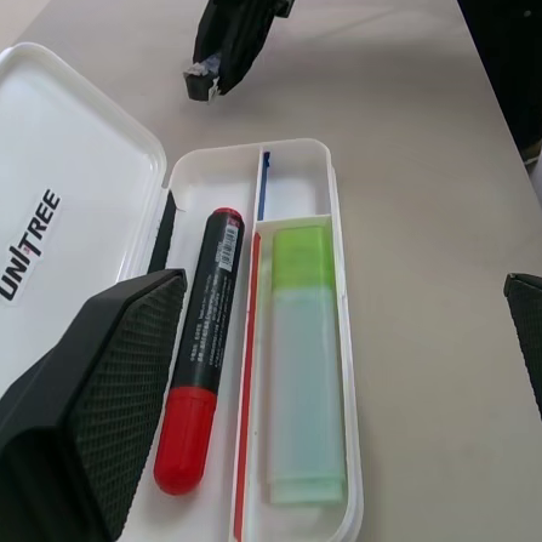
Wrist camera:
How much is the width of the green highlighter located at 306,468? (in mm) Approximately 26 millimeters.
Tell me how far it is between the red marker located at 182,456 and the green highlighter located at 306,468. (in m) Somewhere around 0.041 meters.
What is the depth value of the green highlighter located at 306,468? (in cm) 15.4 centimeters.
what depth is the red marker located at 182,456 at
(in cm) It's roughly 15.5 centimeters from the lens.
